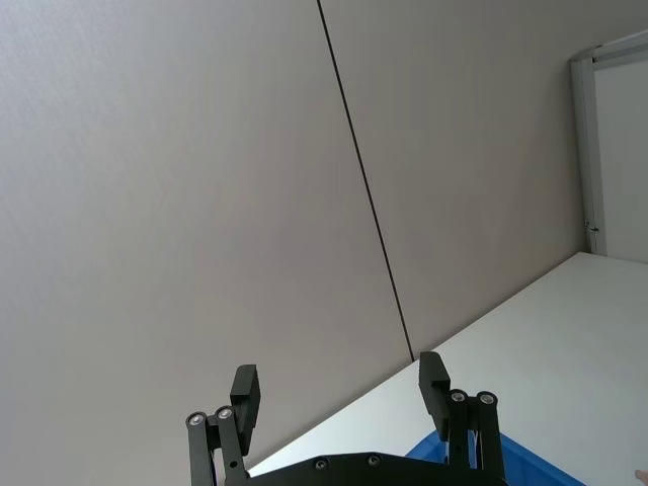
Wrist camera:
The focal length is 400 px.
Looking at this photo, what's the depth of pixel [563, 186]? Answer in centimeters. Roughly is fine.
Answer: 71
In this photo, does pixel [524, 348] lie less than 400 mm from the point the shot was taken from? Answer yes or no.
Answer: No.
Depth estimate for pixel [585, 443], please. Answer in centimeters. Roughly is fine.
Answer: 41
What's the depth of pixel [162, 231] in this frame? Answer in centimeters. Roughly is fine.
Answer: 40
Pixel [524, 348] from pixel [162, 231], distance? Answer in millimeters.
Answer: 504
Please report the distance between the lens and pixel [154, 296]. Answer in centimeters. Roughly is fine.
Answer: 41
